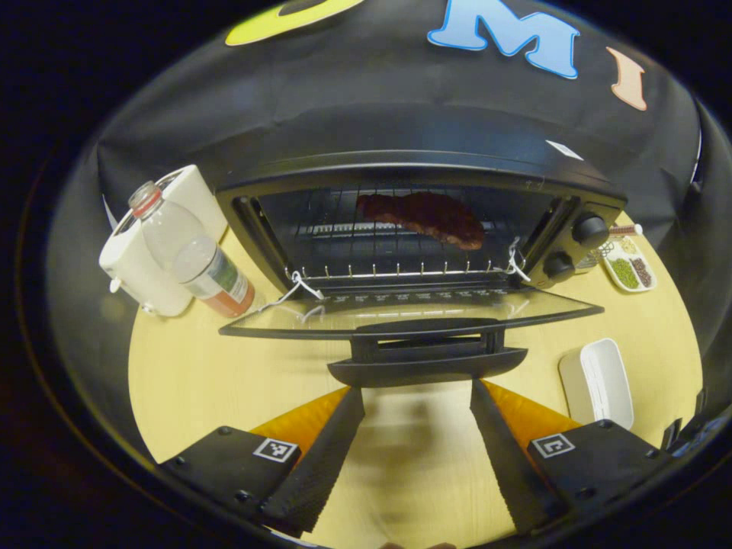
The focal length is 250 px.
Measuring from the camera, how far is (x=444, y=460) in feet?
0.495

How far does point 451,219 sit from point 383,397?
0.207m

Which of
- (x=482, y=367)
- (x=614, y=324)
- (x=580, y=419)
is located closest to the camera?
(x=482, y=367)

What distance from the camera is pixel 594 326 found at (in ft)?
0.653

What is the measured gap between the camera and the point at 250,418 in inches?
7.66

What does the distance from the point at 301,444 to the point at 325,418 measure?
26 millimetres

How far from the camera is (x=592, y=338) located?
0.625 ft

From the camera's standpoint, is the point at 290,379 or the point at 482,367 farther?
the point at 290,379

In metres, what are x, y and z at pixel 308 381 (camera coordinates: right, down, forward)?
(-0.062, 0.119, 0.218)

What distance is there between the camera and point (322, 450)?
0.234ft

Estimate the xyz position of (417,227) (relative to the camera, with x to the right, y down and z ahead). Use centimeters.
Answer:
(4.9, -5.2, 22.9)

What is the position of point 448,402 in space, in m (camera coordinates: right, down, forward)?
(0.071, 0.135, 0.187)

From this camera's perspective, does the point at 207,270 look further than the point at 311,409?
Yes

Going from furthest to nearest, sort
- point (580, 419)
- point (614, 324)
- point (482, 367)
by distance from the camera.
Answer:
1. point (614, 324)
2. point (580, 419)
3. point (482, 367)

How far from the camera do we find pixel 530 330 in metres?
0.220

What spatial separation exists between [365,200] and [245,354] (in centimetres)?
23.9

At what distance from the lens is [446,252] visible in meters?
0.244

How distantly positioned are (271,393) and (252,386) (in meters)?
0.027

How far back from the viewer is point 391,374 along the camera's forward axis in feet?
0.352

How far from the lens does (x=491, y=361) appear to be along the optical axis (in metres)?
0.102

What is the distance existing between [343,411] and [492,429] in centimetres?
7.3

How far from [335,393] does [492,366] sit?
90 millimetres

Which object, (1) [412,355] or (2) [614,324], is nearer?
(1) [412,355]
